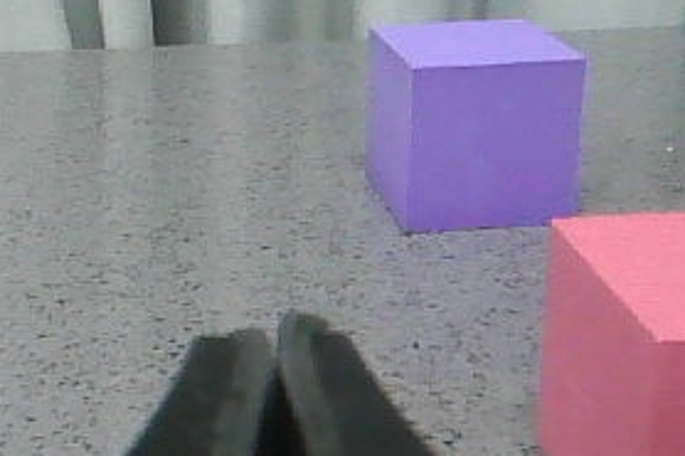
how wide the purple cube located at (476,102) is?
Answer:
8cm, roughly.
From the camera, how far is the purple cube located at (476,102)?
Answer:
40cm, roughly.
